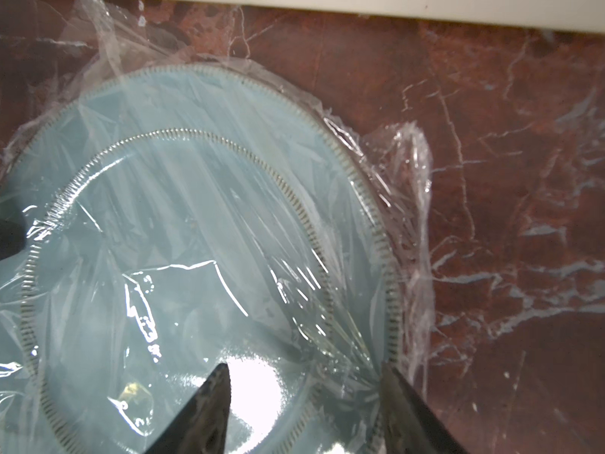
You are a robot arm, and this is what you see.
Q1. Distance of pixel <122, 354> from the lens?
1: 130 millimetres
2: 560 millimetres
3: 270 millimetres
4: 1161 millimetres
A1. 1

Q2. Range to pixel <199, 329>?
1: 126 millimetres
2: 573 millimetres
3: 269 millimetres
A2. 1

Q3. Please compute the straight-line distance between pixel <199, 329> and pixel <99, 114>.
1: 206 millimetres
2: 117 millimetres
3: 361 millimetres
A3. 2

